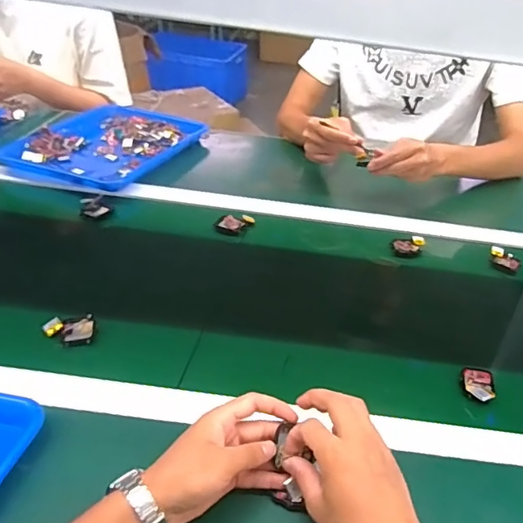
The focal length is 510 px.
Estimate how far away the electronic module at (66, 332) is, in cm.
60.2
